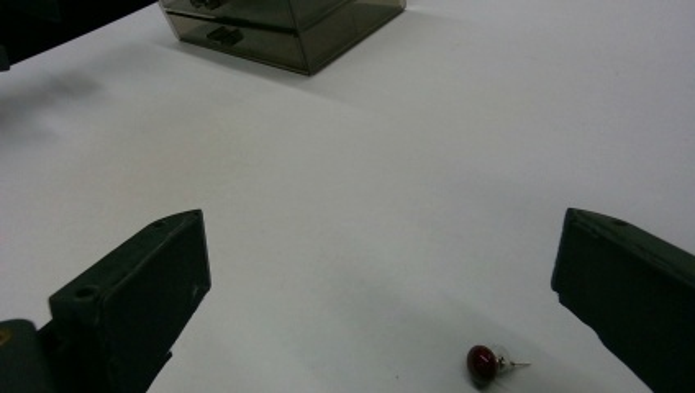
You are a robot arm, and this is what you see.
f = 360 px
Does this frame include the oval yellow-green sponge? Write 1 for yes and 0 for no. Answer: 0
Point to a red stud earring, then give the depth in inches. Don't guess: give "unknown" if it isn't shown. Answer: (486, 362), 4 in
